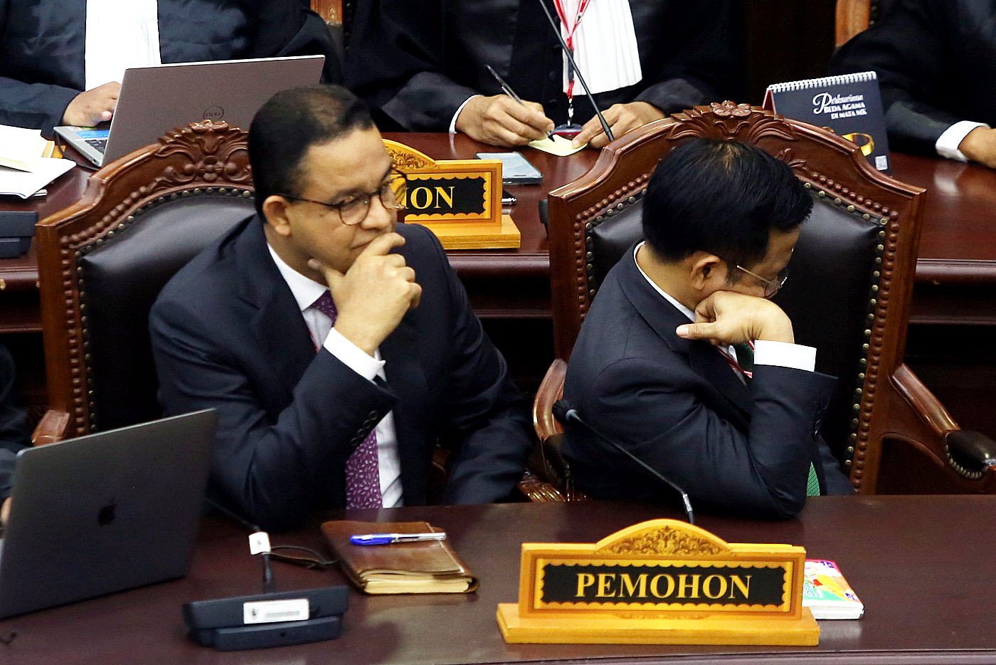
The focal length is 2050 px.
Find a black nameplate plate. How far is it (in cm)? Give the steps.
Pixel: (664, 584)
Edge pixels: (542, 584), (783, 587)
Size in the image = √((783 − 542)² + (587 − 584)²) = 241 px
Actual size ≈ 26.7 cm
Distance from the camera = focal length × actual size / size in the image = 2050 × 26.7 / 241 = 227.1 cm
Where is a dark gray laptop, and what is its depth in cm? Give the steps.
Pixel: (188, 100)
Edge pixels: (62, 137), (324, 58)
Size in the image = √((324 − 62)² + (137 − 58)²) = 274 px
Actual size ≈ 44.9 cm
Distance from the camera = focal length × actual size / size in the image = 2050 × 44.9 / 274 = 335.9 cm
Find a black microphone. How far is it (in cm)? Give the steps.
Pixel: (575, 416)
Edge pixels: (554, 402), (694, 515)
Size in the image = √((694 − 554)² + (515 − 402)²) = 180 px
Actual size ≈ 23.2 cm
Distance from the camera = focal length × actual size / size in the image = 2050 × 23.2 / 180 = 264.2 cm
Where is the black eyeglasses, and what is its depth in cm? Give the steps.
Pixel: (363, 201)
Edge pixels: (279, 196), (405, 191)
Size in the image = √((405 − 279)² + (196 − 191)²) = 126 px
Actual size ≈ 16.9 cm
Distance from the camera = focal length × actual size / size in the image = 2050 × 16.9 / 126 = 275.0 cm
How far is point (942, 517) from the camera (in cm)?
257.3
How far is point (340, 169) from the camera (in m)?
2.683
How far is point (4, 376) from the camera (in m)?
2.969
